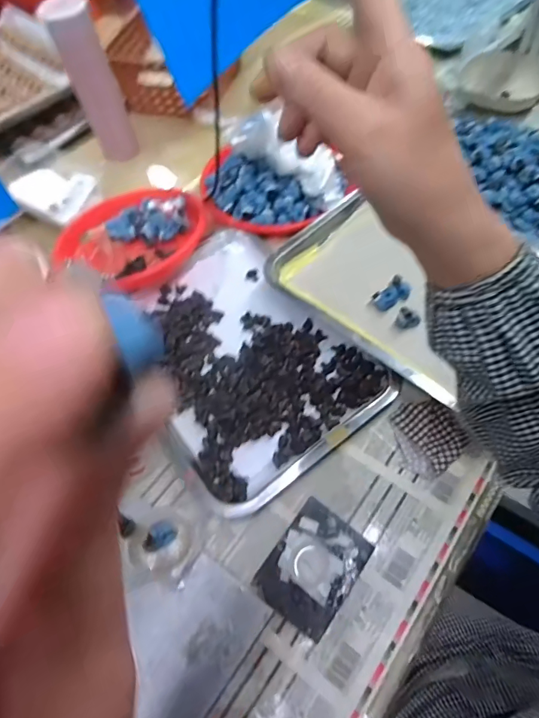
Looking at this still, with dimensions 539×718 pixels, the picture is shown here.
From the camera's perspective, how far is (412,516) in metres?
0.417

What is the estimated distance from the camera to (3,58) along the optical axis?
0.881 m

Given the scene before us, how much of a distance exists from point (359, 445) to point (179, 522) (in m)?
0.201

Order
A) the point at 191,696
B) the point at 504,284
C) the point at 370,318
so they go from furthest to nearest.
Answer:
the point at 370,318 → the point at 191,696 → the point at 504,284

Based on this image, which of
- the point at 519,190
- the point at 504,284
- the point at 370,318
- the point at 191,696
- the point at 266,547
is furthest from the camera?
the point at 519,190

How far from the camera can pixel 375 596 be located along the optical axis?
382 millimetres

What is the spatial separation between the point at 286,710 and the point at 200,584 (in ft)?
0.406

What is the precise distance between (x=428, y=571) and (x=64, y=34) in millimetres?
823

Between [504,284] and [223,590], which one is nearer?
[504,284]

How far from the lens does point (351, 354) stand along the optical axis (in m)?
0.518

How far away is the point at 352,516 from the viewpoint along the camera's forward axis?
417 mm

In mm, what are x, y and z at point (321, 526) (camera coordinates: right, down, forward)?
(51, 164, 412)

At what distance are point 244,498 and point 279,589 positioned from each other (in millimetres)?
91

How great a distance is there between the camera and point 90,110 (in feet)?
2.339

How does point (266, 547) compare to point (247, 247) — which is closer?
point (266, 547)

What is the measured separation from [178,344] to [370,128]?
39.2cm

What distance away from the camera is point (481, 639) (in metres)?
0.469

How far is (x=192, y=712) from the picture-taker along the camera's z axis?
13.64 inches

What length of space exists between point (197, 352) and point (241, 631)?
305mm

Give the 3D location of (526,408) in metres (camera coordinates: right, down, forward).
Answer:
(0.168, 0.033, 0.274)

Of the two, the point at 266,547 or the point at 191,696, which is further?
the point at 266,547

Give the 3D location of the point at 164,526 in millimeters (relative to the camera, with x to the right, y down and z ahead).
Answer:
(-94, 153, 387)

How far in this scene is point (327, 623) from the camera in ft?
1.227
